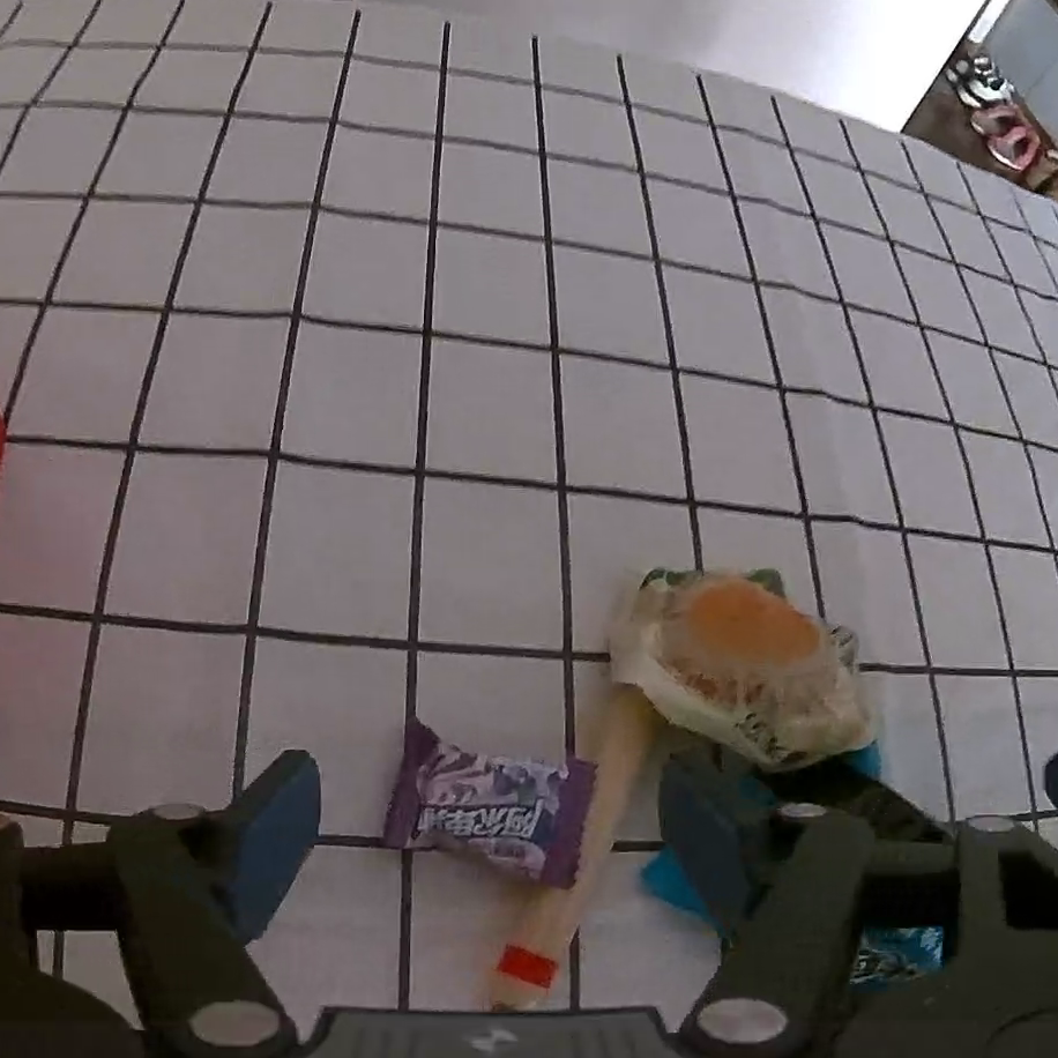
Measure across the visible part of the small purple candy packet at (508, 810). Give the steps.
Real size: about 4.1 cm
Opposite edges: (393, 784), (583, 828)
Size in the image = sqrt((583 - 393)^2 + (828 - 784)^2) = 195 px
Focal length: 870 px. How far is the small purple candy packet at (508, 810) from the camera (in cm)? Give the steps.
Depth = focal length * real size / size in the image = 870 * 4.1 / 195 = 18.3 cm
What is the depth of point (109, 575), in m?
0.186
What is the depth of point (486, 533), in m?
0.212
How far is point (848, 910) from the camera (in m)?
0.074
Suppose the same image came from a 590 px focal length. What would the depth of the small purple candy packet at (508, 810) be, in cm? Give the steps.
Depth = focal length * real size / size in the image = 590 * 4.1 / 195 = 12.4 cm
